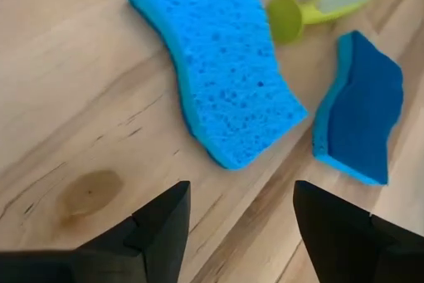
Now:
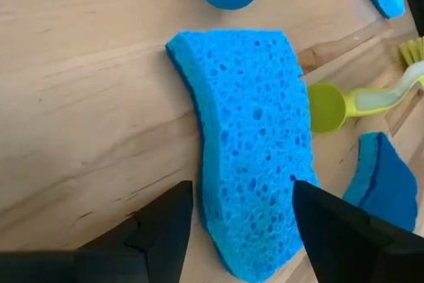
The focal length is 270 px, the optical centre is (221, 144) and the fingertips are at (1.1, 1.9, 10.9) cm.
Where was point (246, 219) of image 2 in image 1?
[221, 120]
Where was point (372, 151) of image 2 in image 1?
[348, 50]
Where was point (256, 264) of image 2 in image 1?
[236, 153]
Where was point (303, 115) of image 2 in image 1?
[262, 29]
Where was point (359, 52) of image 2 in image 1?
out of view
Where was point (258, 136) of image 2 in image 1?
[220, 54]
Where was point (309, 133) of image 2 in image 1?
[271, 43]
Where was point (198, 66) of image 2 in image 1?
[156, 6]
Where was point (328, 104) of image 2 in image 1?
[287, 15]
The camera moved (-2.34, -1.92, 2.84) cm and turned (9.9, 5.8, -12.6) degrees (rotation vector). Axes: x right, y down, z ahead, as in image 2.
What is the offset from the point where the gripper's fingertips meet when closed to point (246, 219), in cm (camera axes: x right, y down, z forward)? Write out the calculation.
Same point in image 1: (221, 120)
Lens distortion: small
Without the rotation = (221, 120) rotated by (-9.9, -5.8, 12.6) degrees = (194, 164)
Disparity in y = 164 - 219 = -55 px
Pixels from centre = 164 - 144 = 20 px
Depth = (focal length * move down - pixels from centre * move ahead) / disparity = (270 * (-1.92) - 20 * 2.84) / (-55) = (-518.4 - 56.8) / (-55) = -575.2 / (-55) = 10.5 cm
Right of the camera = (x - centre x) * depth / focal length = (246 - 221) * 10.5 / 270 = 1.0 cm
Down from the camera = (y - centre y) * depth / focal length = (219 - 144) * 10.5 / 270 = 2.9 cm
From the fingertips = (right, down, depth) - fingertips = (1.0, 2.9, 10.5) - (1.1, 1.9, 10.9) = (-0.1, 1.0, -0.4) cm
Is that point where the fingertips would close? yes
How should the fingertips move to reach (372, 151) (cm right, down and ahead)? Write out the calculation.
Same point in image 1: (348, 50)
Lens distortion: small
Without the rotation = (348, 50) rotated by (-9.9, -5.8, 12.6) degrees = (324, 127)
Disparity in x = 324 - 372 = -48 px
Pixels from centre = 324 - 221 = 103 px
Depth = (focal length * move right - pixels from centre * move ahead) / disparity = (270 * (-2.34) - 103 * 2.84) / (-48) = (-631.8 - 292.52) / (-48) = -924.32 / (-48) = 19.3 cm
Right of the camera = (x - centre x) * depth / focal length = (372 - 221) * 19.3 / 270 = 10.8 cm
Down from the camera = (y - centre y) * depth / focal length = (151 - 144) * 19.3 / 270 = 0.5 cm
From the fingertips = (right, down, depth) - fingertips = (10.8, 0.5, 19.3) - (1.1, 1.9, 10.9) = (9.7, -1.4, 8.4) cm
Is that point where the fingertips would close? no
